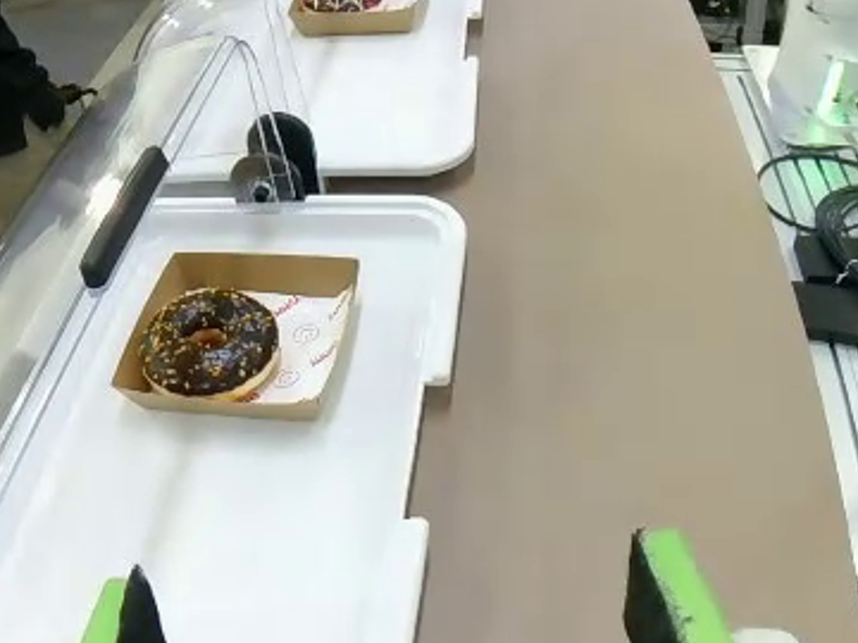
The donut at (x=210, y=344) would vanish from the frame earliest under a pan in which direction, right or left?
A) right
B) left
A

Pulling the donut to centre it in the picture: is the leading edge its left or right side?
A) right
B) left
A

